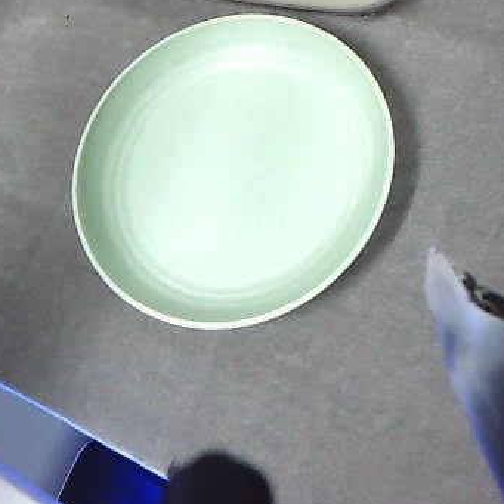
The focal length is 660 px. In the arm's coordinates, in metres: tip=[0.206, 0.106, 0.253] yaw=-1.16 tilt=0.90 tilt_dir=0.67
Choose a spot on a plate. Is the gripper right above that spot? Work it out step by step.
Plate: at (234, 173)
Going straight down, the gripper lands at: (344, 421)
Offset right in the image ≈ -0.052 m
Offset up in the image ≈ 0.141 m
Image right, in the arm's axes = (cos(yaw), sin(yaw)) = (cos(-1.16), sin(-1.16)) = (0.399, -0.917)
Image up, in the arm's axes = (-sin(yaw), cos(yaw)) = (0.917, 0.399)
Move = offset right × image right + offset up × image up = -0.052 × (0.399, -0.917) + 0.141 × (0.917, 0.399) = (0.109, 0.104) m
Goal = tip + move = (0.206, 0.106) + (0.109, 0.104) = (0.315, 0.210) m
Length of the move = √(0.109² + 0.104²) = 0.151 m
Lined up (within 0.02 m)? 0.151 ≥ 0.02, so no
